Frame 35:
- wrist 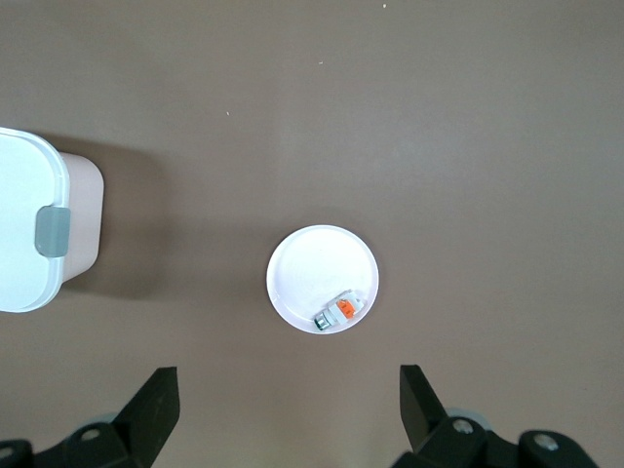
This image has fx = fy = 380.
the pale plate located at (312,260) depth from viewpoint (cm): 63
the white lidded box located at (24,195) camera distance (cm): 47
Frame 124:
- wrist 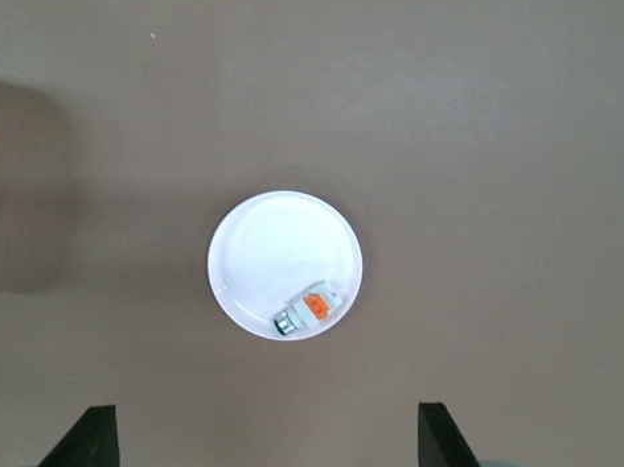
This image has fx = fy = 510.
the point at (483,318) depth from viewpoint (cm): 64
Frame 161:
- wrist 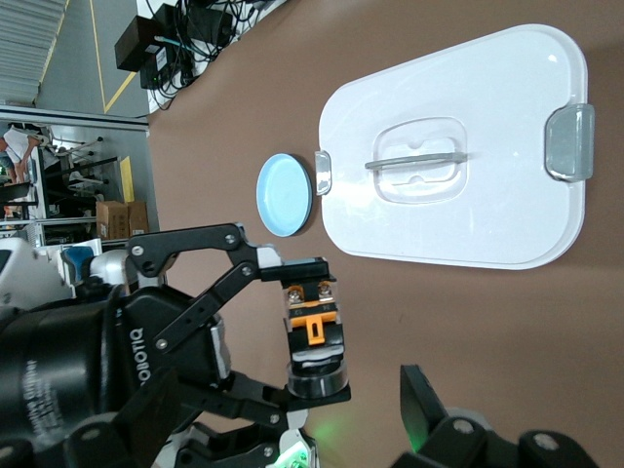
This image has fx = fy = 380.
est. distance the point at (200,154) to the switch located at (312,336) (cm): 103
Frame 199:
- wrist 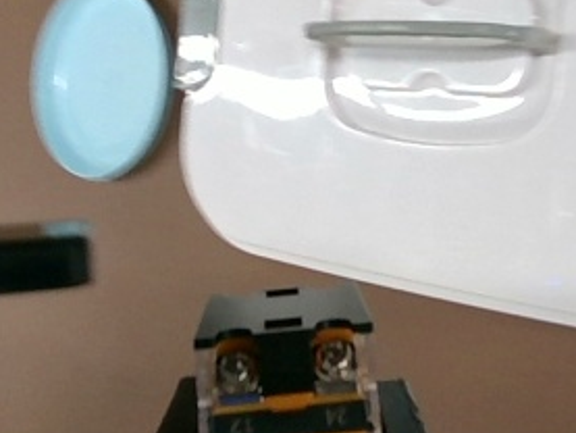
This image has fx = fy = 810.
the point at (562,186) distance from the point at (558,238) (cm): 2
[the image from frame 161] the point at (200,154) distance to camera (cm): 113
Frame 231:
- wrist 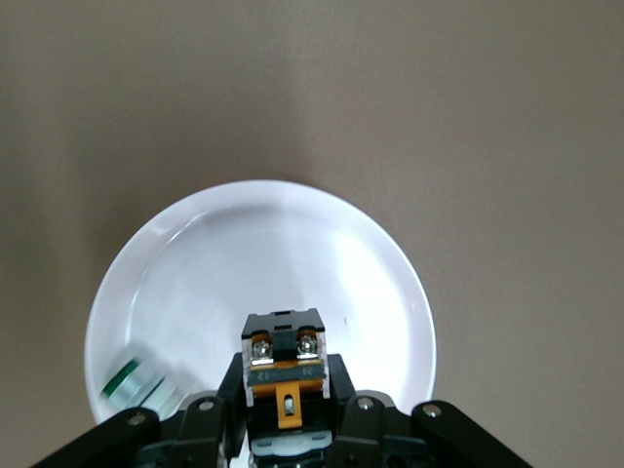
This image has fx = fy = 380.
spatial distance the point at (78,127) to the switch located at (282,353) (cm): 18
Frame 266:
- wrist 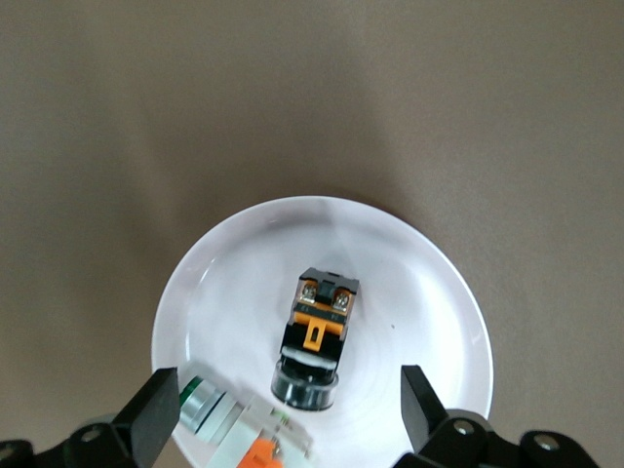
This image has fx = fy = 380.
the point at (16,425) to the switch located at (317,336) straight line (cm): 23
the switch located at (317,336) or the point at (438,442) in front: point at (438,442)
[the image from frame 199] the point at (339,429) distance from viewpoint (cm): 13
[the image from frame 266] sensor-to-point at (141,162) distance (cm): 23
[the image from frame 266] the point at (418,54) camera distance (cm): 20
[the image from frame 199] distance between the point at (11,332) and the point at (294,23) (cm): 56
